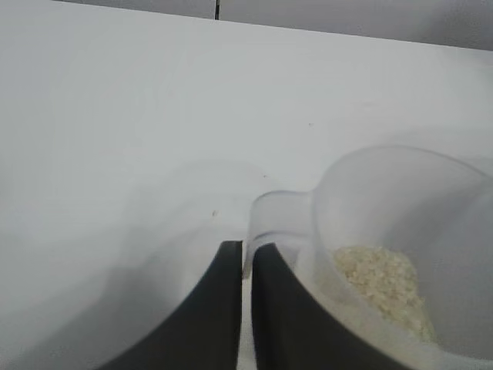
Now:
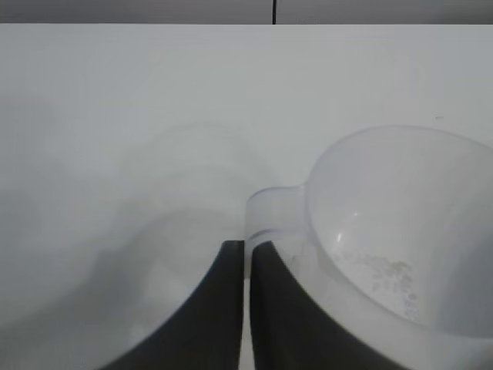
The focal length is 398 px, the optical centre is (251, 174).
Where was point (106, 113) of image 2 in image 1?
[25, 76]
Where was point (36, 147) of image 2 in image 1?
out of view
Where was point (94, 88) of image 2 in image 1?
[17, 54]
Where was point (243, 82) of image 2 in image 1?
[181, 64]
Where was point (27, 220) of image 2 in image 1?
out of view
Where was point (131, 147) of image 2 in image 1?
[47, 108]
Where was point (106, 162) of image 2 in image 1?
[15, 119]
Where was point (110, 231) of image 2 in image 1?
[3, 184]
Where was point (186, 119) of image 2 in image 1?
[116, 89]
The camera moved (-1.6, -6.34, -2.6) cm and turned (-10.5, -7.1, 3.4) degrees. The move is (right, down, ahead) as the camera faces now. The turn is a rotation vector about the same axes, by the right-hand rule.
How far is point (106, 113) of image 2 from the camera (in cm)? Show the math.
Match in image 1: (25, 76)
Lens distortion: small
Without the rotation = (25, 76) rotated by (10.5, 7.1, -3.4) degrees = (68, 16)
Shift in y = 16 - 113 = -97 px
Pixels from centre = 16 - 174 = -158 px
Depth = (focal length * move down - pixels from centre * move ahead) / shift = (398 * (-6.34) - (-158) * (-2.6)) / (-97) = (-2523.32 - 410.8) / (-97) = -2934.12 / (-97) = 30.2 cm
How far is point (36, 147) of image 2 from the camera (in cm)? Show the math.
Match in image 1: out of view, so can't triangulate
Estimated depth ~ 28.8 cm
